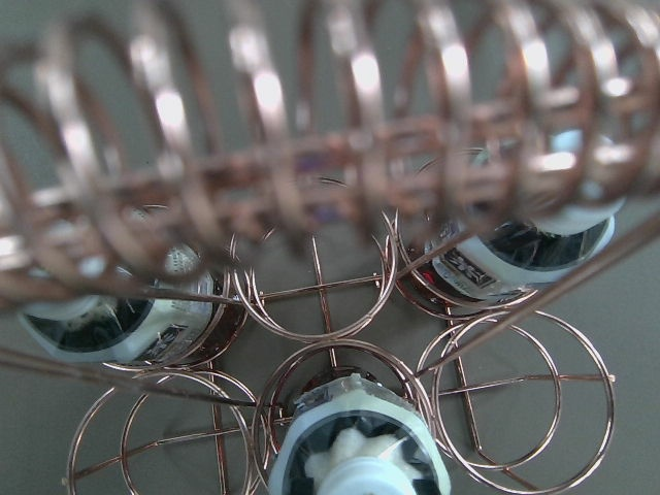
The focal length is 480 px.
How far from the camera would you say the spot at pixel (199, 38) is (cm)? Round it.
About 41 centimeters.
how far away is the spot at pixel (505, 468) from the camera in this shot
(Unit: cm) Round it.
Around 31 centimeters.
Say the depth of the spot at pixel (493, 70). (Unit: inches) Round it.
16 inches, roughly.
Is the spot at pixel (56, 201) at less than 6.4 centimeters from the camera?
no
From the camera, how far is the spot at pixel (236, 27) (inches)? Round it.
Maybe 16 inches.
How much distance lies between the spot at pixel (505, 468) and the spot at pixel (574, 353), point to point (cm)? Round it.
It comes to 10 centimeters.
